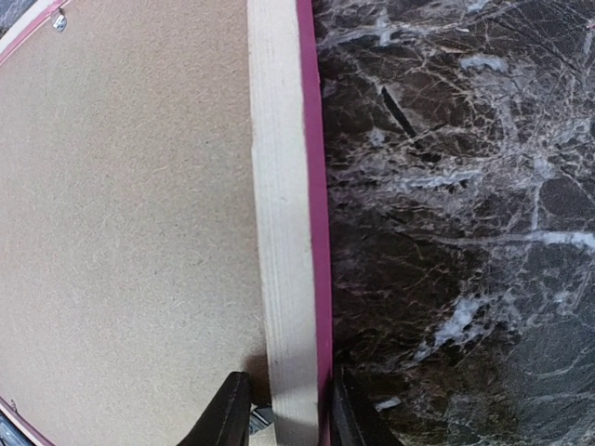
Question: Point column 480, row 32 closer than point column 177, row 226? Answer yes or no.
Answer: Yes

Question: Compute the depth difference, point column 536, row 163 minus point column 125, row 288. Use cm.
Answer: About -4.1 centimetres.

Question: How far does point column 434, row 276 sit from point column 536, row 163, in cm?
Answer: It's about 4.6 centimetres.

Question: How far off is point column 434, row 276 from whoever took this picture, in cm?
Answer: Roughly 8.5 centimetres.

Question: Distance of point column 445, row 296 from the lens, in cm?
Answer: Maybe 8.4 centimetres.

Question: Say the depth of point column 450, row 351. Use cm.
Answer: About 8.5 centimetres.

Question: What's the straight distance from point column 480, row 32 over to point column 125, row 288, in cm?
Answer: roughly 15.3 centimetres

